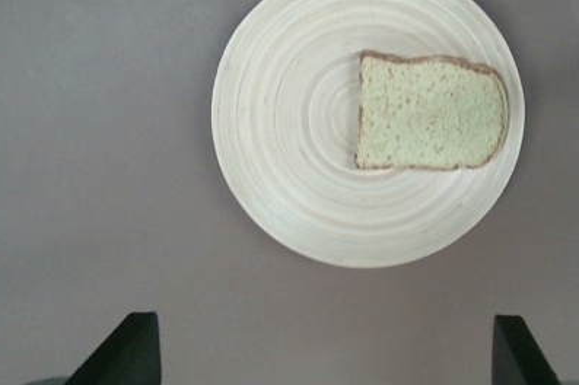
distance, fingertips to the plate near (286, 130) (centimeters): 42.0
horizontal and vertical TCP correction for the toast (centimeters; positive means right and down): [7.7, -5.0]
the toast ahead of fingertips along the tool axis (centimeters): 39.3
